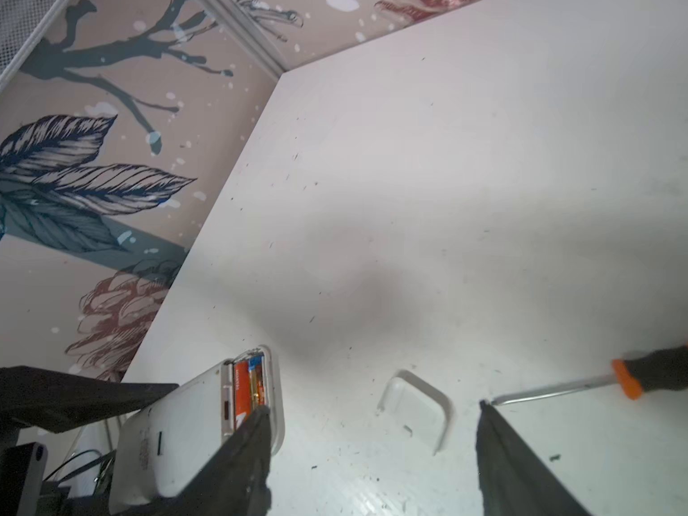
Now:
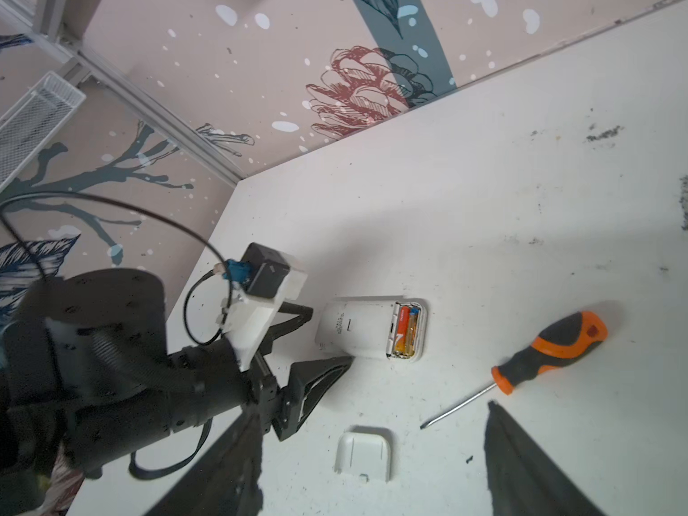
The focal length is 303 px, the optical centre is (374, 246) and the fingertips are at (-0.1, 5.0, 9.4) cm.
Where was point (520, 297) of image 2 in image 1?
[671, 272]
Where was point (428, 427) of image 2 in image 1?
[501, 405]
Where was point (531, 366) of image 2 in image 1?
[685, 375]
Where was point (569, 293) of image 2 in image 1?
out of view
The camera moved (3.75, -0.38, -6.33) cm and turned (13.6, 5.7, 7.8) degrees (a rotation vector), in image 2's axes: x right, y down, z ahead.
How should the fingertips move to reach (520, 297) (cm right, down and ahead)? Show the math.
In image 1: (671, 272)
Lens distortion: small
With the camera's turn undone = (671, 272) rotated by (-13.6, -5.7, -7.8) degrees = (630, 304)
Disparity in x = 630 - 520 = 110 px
Pixels from centre = 630 - 374 = 256 px
Depth = (focal length · move right - pixels from centre · move ahead) / disparity = (303 · 3.75 - 256 · (-6.33)) / 110 = (1136.25 - (-1620.48)) / 110 = 2756.73 / 110 = 25.1 cm
Right of the camera ≈ 12.1 cm
Down from the camera ≈ 3.9 cm
Offset = (right, down, depth) - fingertips = (12.1, 3.9, 25.1) - (-0.1, 5.0, 9.4) = (12.2, -1.1, 15.7) cm
Between the fingers? no
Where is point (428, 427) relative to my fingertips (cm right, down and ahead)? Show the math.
In image 1: (501, 405)
Lens distortion: small
With the camera's turn undone = (501, 405) rotated by (-13.6, -5.7, -7.8) degrees = (512, 481)
Disparity in x = 512 - 428 = 84 px
Pixels from centre = 512 - 374 = 138 px
Depth = (focal length · move right - pixels from centre · move ahead) / disparity = (303 · 3.75 - 138 · (-6.33)) / 84 = (1136.25 - (-873.54)) / 84 = 2009.79 / 84 = 23.9 cm
Right of the camera ≈ 4.2 cm
Down from the camera ≈ 13.4 cm
Offset = (right, down, depth) - fingertips = (4.2, 13.4, 23.9) - (-0.1, 5.0, 9.4) = (4.3, 8.4, 14.5) cm
Between the fingers? no
